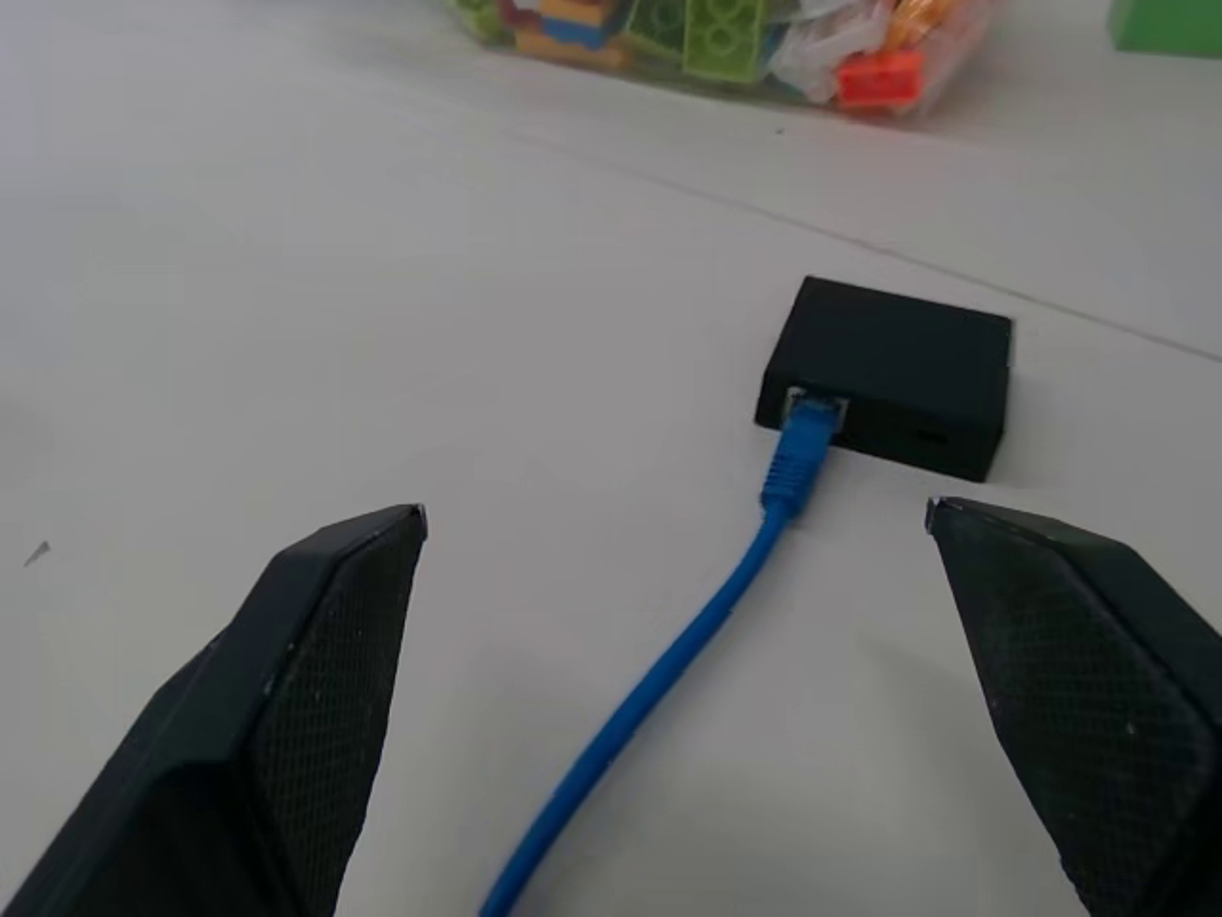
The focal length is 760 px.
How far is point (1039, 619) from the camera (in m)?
0.077
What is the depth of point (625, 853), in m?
0.119
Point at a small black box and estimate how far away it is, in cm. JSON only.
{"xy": [913, 367], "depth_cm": 17.6}
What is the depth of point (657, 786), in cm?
12.7
